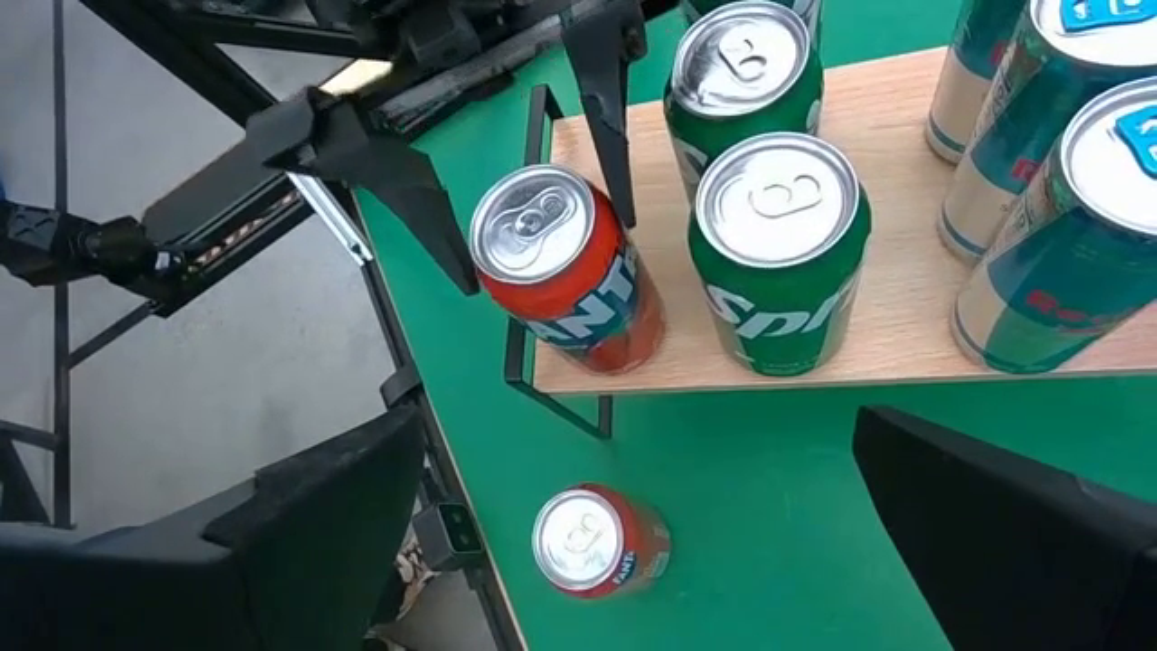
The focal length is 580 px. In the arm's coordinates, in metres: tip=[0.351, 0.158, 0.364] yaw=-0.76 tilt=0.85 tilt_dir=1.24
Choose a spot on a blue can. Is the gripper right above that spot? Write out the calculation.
Blue can: at (1074, 55)
Going straight down, the gripper lands at: (813, 532)
Offset right in the picture ≈ 0.117 m
Offset up in the picture ≈ 0.121 m
Picture right, in the arm's axes = (cos(yaw), sin(yaw)) = (cos(-0.76), sin(-0.76)) = (0.725, -0.689)
Picture up, in the arm's axes = (-sin(yaw), cos(yaw)) = (0.689, 0.725)
Move = offset right × picture right + offset up × picture up = 0.117 × (0.725, -0.689) + 0.121 × (0.689, 0.725) = (0.168, 0.007) m
Goal = tip + move = (0.351, 0.158) + (0.168, 0.007) = (0.519, 0.165) m
Distance to move = √(0.168² + 0.007²) = 0.168 m
Lined up (within 0.02 m)? 0.168 ≥ 0.02, so no
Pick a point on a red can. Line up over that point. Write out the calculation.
Red can: at (601, 534)
Going straight down, the gripper lands at: (813, 532)
Offset right in the picture ≈ -0.103 m
Offset up in the picture ≈ -0.005 m
Picture right, in the arm's axes = (cos(yaw), sin(yaw)) = (cos(-0.76), sin(-0.76)) = (0.725, -0.689)
Picture up, in the arm's axes = (-sin(yaw), cos(yaw)) = (0.689, 0.725)
Move = offset right × picture right + offset up × picture up = -0.103 × (0.725, -0.689) + (-0.005) × (0.689, 0.725) = (-0.078, 0.067) m
Goal = tip + move = (0.351, 0.158) + (-0.078, 0.067) = (0.273, 0.225) m
Distance to move = √((-0.078)² + 0.067²) = 0.103 m
Lined up before the move (within 0.02 m)? 0.103 ≥ 0.02, so no
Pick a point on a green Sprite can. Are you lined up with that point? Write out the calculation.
Green Sprite can: at (745, 87)
Going straight down, the gripper lands at: (813, 532)
Offset right in the picture ≈ 0.021 m, after correcting for the viewing angle (in raw pixels, the point is left of the landing spot)
Offset up in the picture ≈ 0.145 m
Picture right, in the arm's axes = (cos(yaw), sin(yaw)) = (cos(-0.76), sin(-0.76)) = (0.725, -0.689)
Picture up, in the arm's axes = (-sin(yaw), cos(yaw)) = (0.689, 0.725)
Move = offset right × picture right + offset up × picture up = 0.021 × (0.725, -0.689) + 0.145 × (0.689, 0.725) = (0.115, 0.091) m
Goal = tip + move = (0.351, 0.158) + (0.115, 0.091) = (0.466, 0.249) m
Distance to move = √(0.115² + 0.091²) = 0.147 m
Lined up (within 0.02 m)? 0.147 ≥ 0.02, so no
